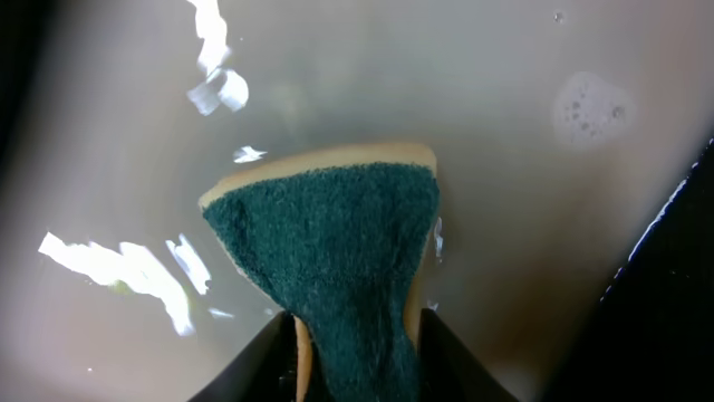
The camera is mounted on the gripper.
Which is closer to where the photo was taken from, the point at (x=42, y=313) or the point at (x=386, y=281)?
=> point at (x=386, y=281)
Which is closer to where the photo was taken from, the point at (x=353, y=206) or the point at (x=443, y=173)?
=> point at (x=353, y=206)
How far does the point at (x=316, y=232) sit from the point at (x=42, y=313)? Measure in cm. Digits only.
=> 9.5
